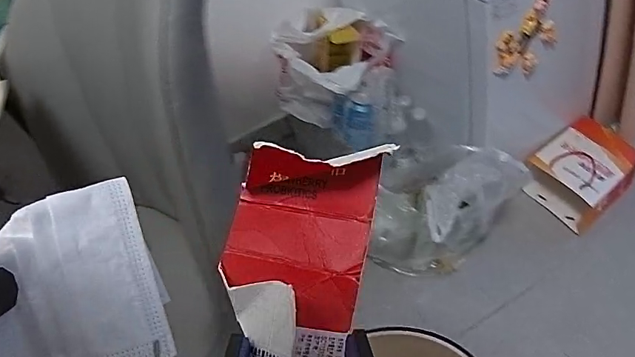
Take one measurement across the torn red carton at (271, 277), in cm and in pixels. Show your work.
Physical size: about 4.4 cm
Edges: (221, 266), (357, 296)
Size in pixels = sqrt((357 - 221)^2 + (296 - 266)^2) = 139 px
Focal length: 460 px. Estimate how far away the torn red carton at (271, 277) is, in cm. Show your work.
Distance = focal length * physical size / size in pixels = 460 * 4.4 / 139 = 14.6 cm
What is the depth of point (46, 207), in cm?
19.8
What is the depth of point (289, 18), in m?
1.106
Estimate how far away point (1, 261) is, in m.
0.179
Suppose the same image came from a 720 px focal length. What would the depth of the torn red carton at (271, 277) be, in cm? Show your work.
Distance = focal length * physical size / size in pixels = 720 * 4.4 / 139 = 22.8 cm
